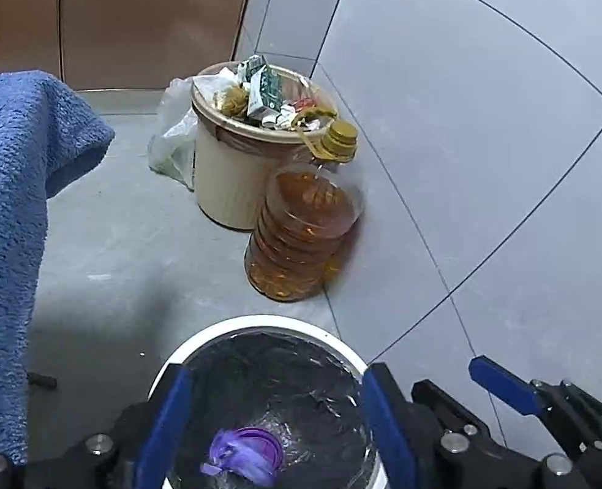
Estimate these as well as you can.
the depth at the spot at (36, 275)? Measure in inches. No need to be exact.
The camera is 8 inches from the spot at (36, 275).
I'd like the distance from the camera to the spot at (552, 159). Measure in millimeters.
The spot at (552, 159) sits about 299 millimeters away.
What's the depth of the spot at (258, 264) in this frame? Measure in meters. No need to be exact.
It's 0.68 meters away.
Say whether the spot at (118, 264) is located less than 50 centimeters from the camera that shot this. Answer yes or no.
no
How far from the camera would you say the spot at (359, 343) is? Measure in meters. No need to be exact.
About 0.64 meters from the camera.
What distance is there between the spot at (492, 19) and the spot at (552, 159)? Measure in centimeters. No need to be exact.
Around 18 centimeters.
